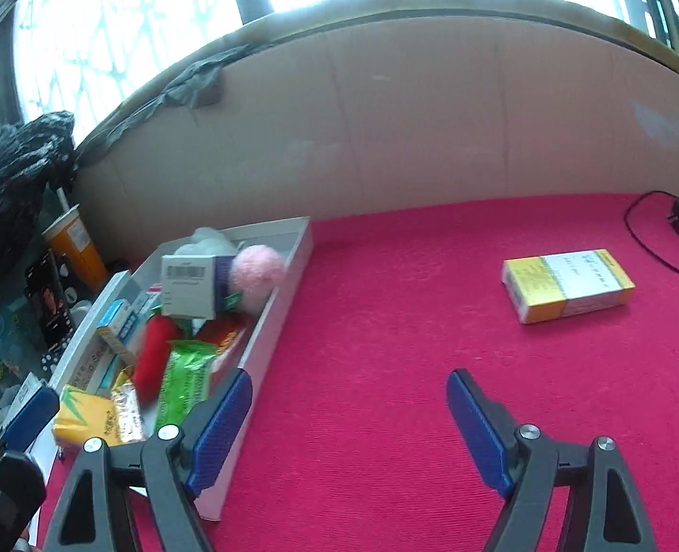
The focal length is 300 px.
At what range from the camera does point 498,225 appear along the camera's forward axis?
302 millimetres

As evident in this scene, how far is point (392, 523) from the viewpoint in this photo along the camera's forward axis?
0.12 m

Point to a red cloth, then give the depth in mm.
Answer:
(401,350), 209 mm

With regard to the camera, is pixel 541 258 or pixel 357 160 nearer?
pixel 541 258

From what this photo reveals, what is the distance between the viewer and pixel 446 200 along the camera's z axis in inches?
14.87

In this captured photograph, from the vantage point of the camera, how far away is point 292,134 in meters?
0.35

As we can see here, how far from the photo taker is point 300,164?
37.3 cm

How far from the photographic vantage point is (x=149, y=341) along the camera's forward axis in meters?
0.22

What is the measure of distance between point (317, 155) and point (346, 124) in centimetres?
5.7

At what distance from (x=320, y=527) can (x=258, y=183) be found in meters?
0.40

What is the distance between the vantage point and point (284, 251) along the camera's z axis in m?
0.36

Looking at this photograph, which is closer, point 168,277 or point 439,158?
point 168,277

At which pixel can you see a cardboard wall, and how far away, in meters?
[401,124], 0.327 meters

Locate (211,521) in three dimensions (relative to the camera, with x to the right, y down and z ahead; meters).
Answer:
(-0.085, 0.157, 0.128)

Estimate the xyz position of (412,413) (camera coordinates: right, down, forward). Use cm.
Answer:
(4.5, 8.6, 16.7)

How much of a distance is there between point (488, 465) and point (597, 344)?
176mm

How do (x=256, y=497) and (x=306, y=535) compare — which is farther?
(x=256, y=497)

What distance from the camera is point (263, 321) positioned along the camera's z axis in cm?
21.1

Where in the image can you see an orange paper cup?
[76,250]

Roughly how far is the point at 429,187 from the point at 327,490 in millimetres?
360
